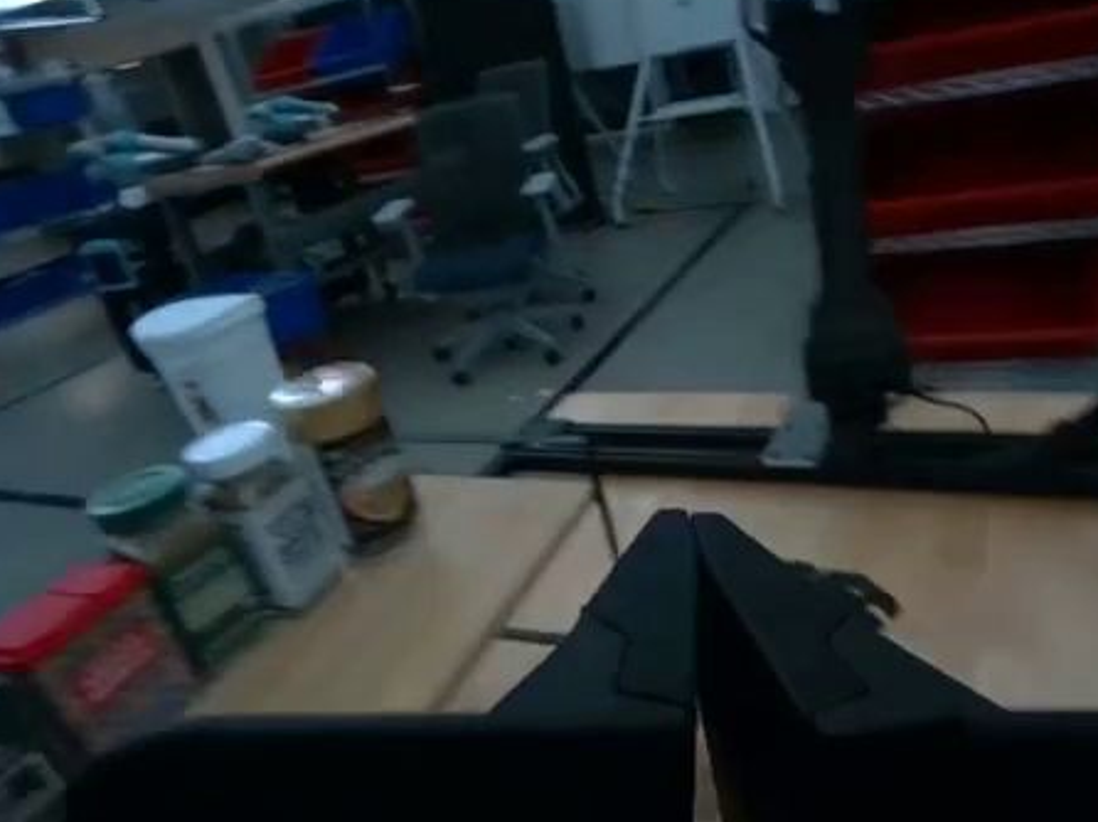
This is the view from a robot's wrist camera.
Input: Up or down in the image: which way must the green-lidded jar near <161, 530> move to reach the tan-lidded jar near <326, 402>?
Output: up
Input: Which way along the image's horizontal axis does the green-lidded jar near <161, 530> need to go to meet the tan-lidded jar near <326, 402>? Reply with left or right.
Output: right
Input: Relative to the white-capped jar near <259, 495>, how far left/right, up/down and forward/back is the green-lidded jar near <161, 530>, using the camera's directions? (in cm)
Output: 3.3 to the left, 1.3 down and 3.5 back
